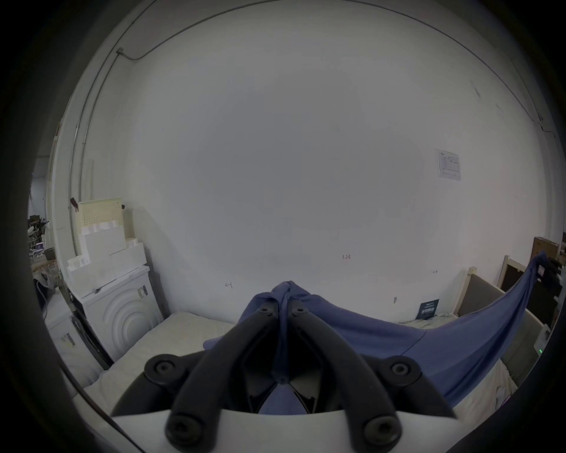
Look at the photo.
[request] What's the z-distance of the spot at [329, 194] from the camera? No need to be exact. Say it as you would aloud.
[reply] Seventy-five centimetres
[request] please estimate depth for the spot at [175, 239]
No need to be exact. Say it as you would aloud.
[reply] Ninety-two centimetres
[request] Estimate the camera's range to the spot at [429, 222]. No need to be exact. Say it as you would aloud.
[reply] Sixty-nine centimetres
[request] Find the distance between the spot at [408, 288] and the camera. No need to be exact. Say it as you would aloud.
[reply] Seventy-seven centimetres
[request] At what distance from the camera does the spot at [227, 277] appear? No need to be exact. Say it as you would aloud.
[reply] Ninety-one centimetres
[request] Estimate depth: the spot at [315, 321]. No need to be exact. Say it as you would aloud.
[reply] Eight centimetres
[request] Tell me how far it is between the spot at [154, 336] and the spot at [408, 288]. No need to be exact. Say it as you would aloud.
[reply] One hundred fifty-three centimetres
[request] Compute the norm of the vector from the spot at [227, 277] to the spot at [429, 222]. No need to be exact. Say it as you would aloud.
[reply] One hundred nineteen centimetres
